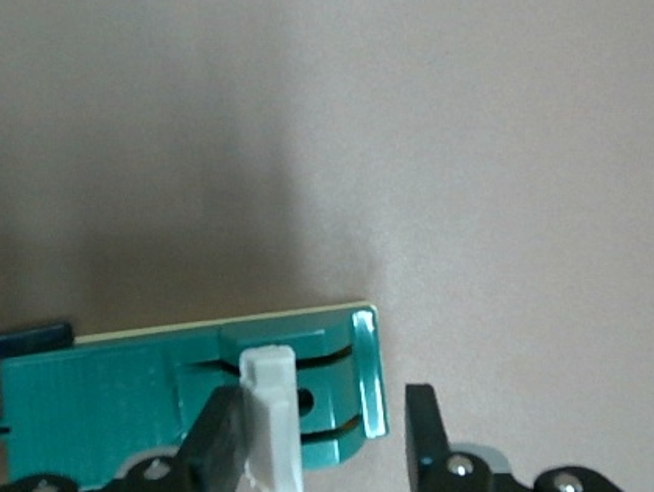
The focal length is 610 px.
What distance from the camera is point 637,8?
237 millimetres

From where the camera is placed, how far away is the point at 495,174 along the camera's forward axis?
23.3 centimetres

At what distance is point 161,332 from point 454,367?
10.8 centimetres

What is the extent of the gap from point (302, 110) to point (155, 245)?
0.241 ft

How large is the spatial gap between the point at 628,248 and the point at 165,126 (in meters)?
0.187

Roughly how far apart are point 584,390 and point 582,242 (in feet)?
0.192

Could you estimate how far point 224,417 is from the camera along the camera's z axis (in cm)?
14.8

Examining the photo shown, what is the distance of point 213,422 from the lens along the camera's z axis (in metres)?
0.146

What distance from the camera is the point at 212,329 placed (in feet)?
0.659

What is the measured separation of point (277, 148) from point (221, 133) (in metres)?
0.021

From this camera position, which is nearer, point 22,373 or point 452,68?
point 22,373

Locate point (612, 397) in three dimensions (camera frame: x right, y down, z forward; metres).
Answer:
(0.113, 0.060, 0.236)

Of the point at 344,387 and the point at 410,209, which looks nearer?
the point at 344,387

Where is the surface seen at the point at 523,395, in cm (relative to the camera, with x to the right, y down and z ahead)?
(7.6, 5.8, 23.4)

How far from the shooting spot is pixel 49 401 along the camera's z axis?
193mm

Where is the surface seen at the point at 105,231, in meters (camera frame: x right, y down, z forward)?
(-0.079, -0.006, 0.223)

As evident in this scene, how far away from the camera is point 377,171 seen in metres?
0.230

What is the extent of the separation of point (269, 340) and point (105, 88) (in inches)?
4.49

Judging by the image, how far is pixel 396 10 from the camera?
23.0 centimetres

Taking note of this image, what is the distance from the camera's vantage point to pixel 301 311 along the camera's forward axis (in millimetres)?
225
